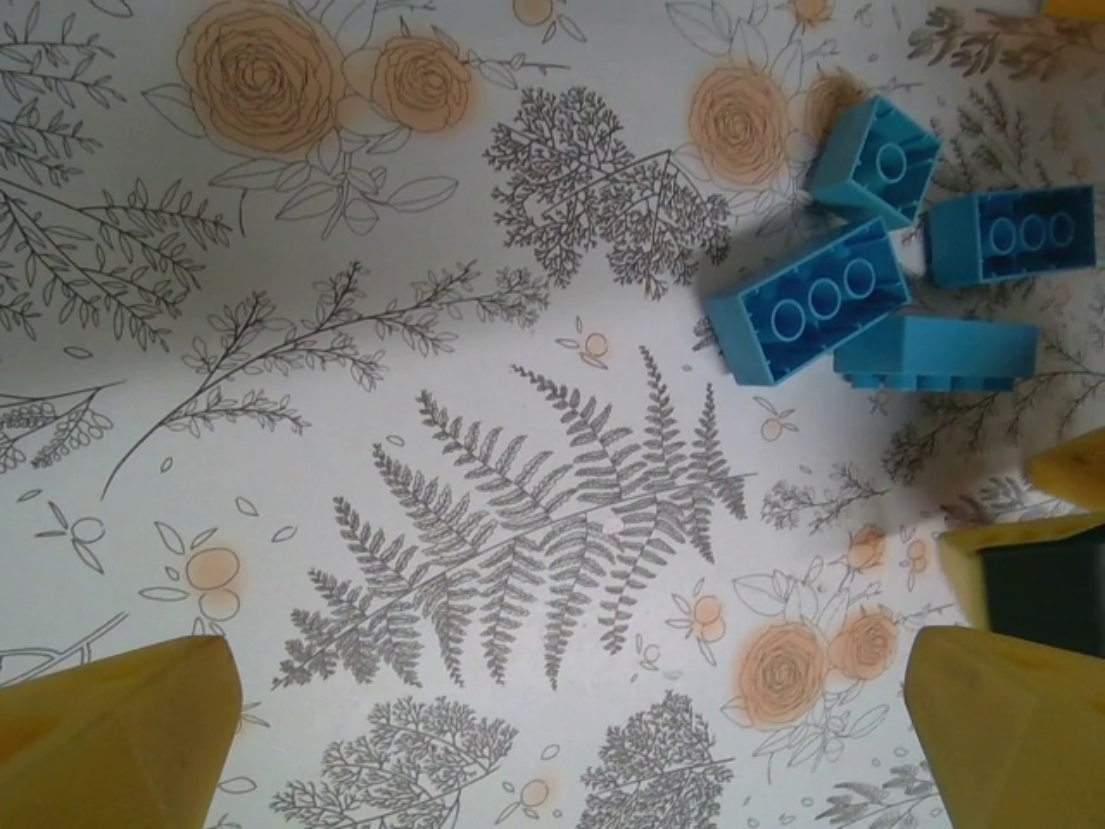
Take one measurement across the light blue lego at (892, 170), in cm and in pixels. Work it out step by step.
Physical span ≈ 3.7 cm
Edges: (827, 142), (928, 186)
Span in the image = √((928 − 827)² + (186 − 142)²) = 110 px
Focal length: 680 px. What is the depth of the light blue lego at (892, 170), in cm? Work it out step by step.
Depth = focal length × physical span / span in the image = 680 × 3.7 / 110 = 22.9 cm
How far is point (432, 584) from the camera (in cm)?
19.8
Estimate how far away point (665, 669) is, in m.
0.23
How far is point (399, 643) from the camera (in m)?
0.20
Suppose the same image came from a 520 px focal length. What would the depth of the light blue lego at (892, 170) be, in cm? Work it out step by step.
Depth = focal length × physical span / span in the image = 520 × 3.7 / 110 = 17.5 cm
